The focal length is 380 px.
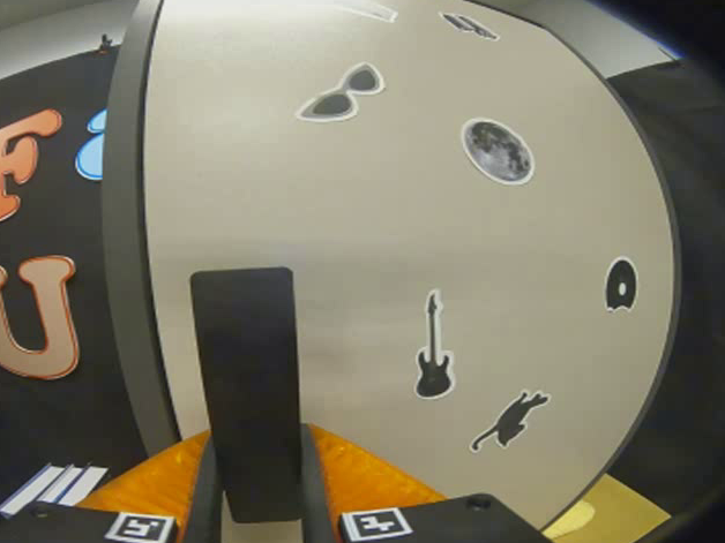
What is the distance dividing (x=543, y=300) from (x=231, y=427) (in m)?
0.175

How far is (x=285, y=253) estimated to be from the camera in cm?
15.3

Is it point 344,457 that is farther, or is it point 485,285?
point 485,285

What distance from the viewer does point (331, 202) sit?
0.158 metres

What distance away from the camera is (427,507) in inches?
3.03

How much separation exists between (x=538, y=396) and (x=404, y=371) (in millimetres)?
102

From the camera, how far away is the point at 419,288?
0.173 metres

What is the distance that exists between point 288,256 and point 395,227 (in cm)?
5.0

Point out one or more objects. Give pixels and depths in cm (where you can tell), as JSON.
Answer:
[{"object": "yellowish bench", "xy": [613, 521]}, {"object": "guitar", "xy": [433, 347], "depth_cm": 17.8}, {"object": "moon", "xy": [498, 152], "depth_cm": 18.4}, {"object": "cabinet door", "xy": [389, 256], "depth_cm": 16.7}, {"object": "cat", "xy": [512, 420], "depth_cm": 20.2}]

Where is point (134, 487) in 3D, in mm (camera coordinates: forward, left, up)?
(78, 63, -73)

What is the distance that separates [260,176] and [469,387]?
0.157 meters

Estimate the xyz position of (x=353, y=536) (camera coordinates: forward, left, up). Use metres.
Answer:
(0.064, -0.003, -0.066)

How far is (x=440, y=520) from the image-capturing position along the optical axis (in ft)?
0.232

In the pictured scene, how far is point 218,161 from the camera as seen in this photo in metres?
0.143

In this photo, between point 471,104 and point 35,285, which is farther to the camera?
point 35,285

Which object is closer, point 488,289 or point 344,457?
point 344,457

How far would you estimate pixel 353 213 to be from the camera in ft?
0.529

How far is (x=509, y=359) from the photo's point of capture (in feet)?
0.638
